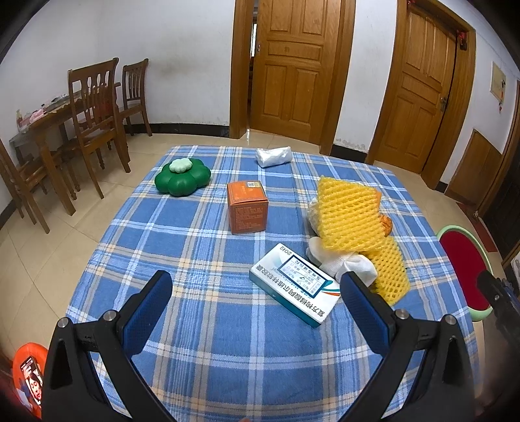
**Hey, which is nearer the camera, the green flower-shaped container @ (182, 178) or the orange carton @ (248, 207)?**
orange carton

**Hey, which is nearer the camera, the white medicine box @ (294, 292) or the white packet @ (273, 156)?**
white medicine box

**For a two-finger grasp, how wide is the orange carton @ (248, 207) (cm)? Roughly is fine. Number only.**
5

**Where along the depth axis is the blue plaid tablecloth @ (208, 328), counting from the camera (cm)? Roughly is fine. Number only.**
16

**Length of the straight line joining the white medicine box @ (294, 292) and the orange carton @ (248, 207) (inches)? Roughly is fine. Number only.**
4

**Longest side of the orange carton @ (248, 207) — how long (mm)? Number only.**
66

